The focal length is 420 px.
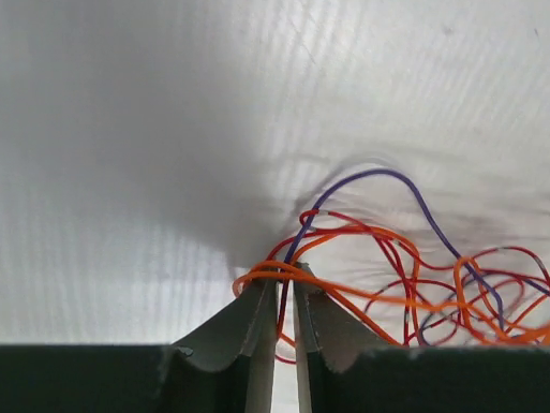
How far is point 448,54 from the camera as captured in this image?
121 millimetres

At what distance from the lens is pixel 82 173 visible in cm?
11.4

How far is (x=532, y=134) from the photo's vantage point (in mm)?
144

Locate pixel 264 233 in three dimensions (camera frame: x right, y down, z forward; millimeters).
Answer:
(-3, 9, 140)

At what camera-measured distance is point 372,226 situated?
0.489ft

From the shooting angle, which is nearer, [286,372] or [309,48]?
[309,48]

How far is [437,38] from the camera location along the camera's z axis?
0.12 m

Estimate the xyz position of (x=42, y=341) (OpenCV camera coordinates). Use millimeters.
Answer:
(-79, 46, 142)

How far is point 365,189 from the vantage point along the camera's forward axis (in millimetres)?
140

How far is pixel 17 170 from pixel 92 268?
0.04 metres

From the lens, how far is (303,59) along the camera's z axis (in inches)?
4.42

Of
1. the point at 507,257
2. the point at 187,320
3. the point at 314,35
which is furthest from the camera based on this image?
the point at 507,257

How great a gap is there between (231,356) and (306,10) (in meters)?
0.08

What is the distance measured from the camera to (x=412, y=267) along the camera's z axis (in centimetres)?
16.5

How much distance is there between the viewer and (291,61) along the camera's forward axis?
11.2 centimetres

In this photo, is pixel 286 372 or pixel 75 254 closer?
pixel 75 254

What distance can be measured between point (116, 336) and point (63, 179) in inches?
2.49

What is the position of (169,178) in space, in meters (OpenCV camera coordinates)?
(-0.030, -0.008, 0.121)

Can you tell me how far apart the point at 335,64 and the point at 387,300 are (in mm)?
98

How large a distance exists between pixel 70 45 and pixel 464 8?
4.00 inches

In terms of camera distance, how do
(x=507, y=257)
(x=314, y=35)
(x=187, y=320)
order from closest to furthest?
(x=314, y=35) < (x=187, y=320) < (x=507, y=257)

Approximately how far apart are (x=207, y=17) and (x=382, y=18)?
0.05 m
